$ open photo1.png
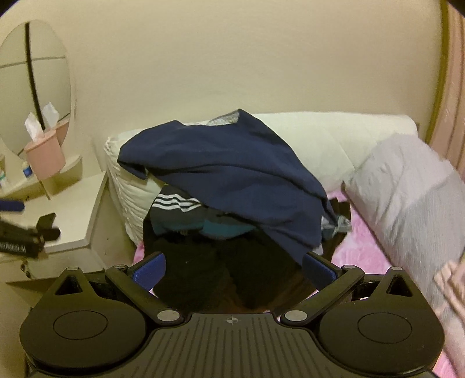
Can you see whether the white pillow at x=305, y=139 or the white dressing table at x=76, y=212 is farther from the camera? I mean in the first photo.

the white pillow

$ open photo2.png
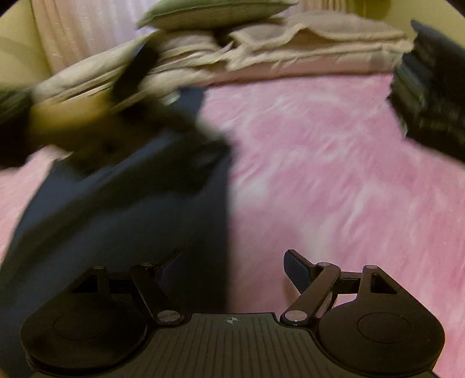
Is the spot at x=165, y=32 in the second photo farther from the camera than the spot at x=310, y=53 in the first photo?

no

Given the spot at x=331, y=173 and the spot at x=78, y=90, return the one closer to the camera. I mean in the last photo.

the spot at x=331, y=173

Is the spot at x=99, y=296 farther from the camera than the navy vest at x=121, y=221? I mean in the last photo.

no

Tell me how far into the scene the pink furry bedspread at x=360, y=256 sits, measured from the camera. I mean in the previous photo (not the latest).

0.710 m

